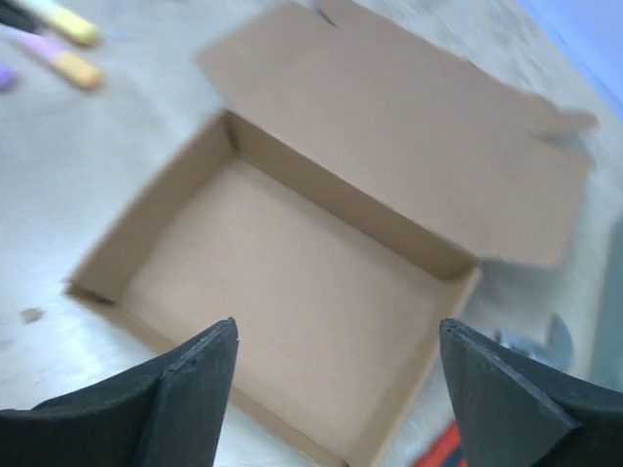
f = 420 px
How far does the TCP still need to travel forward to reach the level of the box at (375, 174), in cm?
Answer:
20.9
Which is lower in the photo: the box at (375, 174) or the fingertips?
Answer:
the fingertips
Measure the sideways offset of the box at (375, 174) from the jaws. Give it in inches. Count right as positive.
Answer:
1.1
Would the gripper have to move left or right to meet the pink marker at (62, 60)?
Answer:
left
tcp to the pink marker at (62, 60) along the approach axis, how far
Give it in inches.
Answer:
13.3
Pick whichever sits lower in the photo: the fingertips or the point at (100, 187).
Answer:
the fingertips
